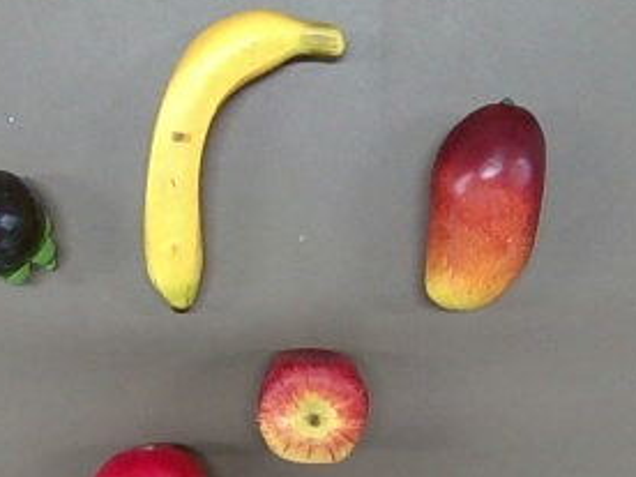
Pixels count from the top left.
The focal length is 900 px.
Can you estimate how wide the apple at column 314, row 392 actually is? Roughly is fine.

6 centimetres

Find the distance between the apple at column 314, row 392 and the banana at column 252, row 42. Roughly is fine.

20 centimetres

